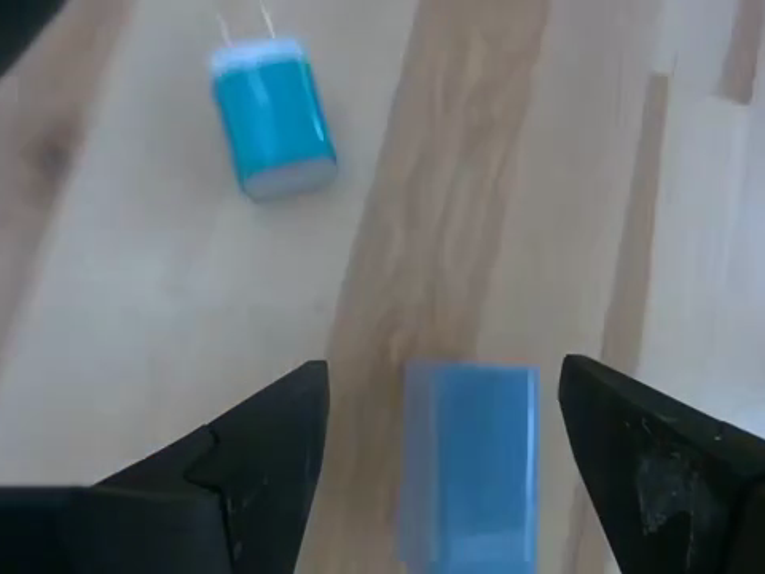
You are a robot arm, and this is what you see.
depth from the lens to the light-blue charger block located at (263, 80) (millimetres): 137
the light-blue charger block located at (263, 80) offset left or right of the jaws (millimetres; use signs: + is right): -47
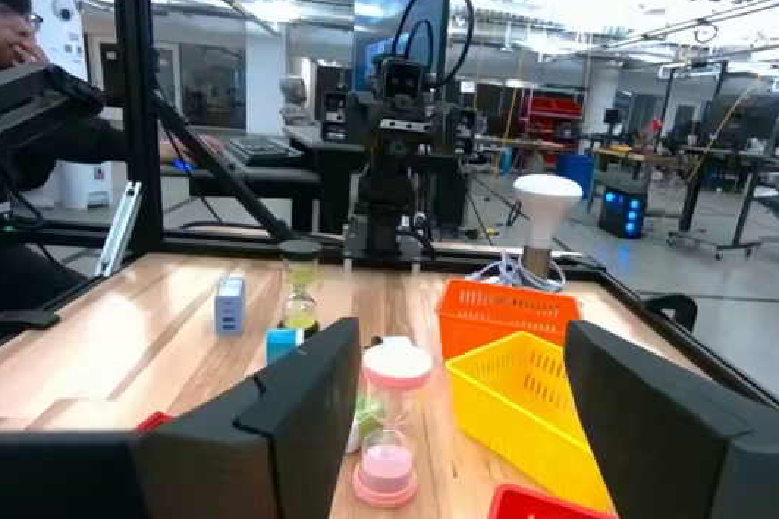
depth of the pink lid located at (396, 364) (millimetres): 297
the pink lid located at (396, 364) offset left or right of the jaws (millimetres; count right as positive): -25
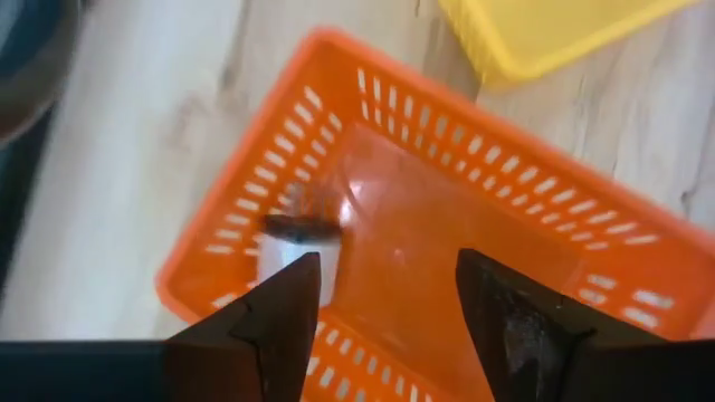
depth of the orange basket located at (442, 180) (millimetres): 170
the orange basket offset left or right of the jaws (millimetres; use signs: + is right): 29
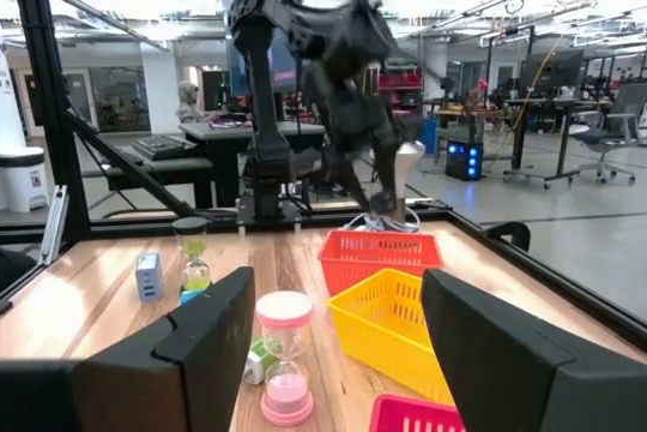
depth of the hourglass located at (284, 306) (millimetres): 299
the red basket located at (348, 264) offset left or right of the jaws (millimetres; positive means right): 44
